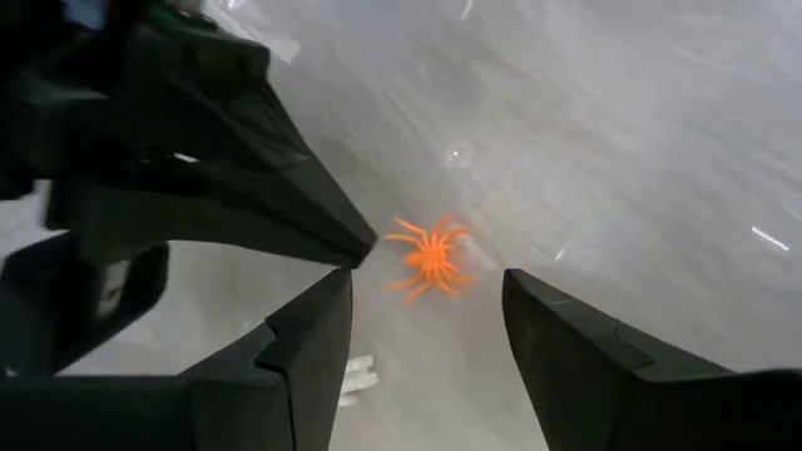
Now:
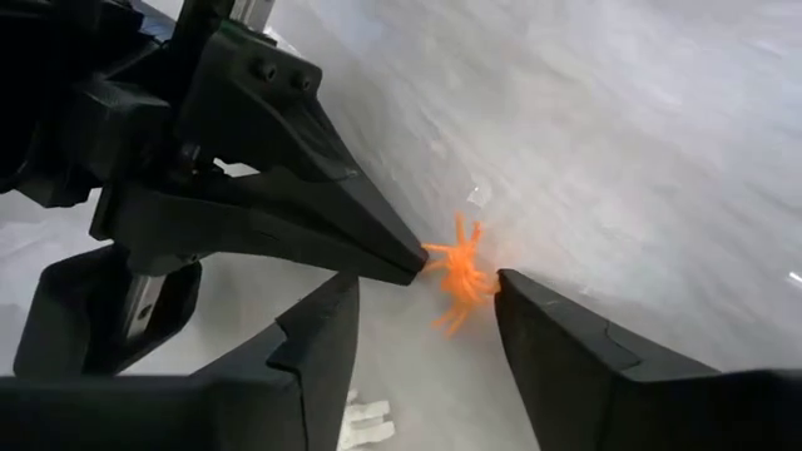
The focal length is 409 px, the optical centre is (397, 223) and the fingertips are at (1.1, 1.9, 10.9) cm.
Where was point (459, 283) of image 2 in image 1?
[435, 257]
